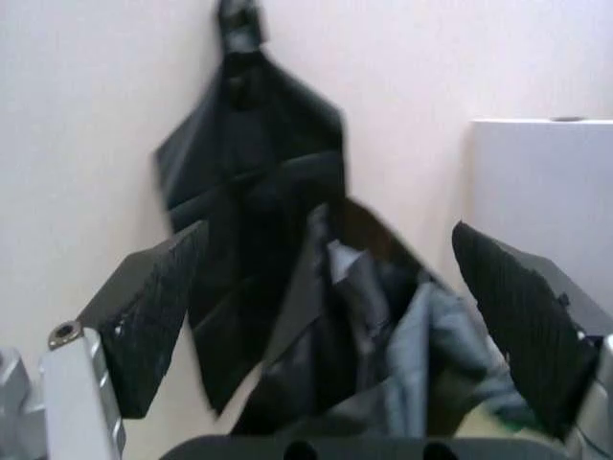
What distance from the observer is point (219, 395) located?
429mm

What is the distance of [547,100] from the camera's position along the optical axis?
886mm

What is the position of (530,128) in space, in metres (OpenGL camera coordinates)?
(0.448, 0.153, -0.614)

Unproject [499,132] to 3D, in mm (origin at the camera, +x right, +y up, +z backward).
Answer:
(422, 161, -671)

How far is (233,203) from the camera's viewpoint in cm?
40.1

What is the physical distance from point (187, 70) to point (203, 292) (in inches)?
8.30

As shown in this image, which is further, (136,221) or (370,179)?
(370,179)

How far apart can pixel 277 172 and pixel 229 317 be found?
6.50 inches

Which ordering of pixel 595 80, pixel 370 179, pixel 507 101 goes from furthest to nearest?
pixel 595 80 > pixel 507 101 > pixel 370 179

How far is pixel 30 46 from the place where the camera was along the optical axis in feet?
1.02

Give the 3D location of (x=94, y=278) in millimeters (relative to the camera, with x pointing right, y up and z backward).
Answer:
(-258, -43, -378)

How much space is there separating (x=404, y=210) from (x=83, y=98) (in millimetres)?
558

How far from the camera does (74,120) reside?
340 mm

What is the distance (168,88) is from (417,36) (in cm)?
45.3

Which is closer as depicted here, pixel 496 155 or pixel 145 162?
pixel 145 162

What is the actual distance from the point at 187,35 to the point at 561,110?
1093mm

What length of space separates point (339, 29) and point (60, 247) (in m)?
0.45

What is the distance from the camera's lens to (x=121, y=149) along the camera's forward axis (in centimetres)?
36.8

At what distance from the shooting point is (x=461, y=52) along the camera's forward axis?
2.148ft

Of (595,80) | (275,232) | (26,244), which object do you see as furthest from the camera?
(595,80)

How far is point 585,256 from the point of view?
574 millimetres

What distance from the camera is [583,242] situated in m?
0.57

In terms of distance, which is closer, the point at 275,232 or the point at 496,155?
the point at 275,232
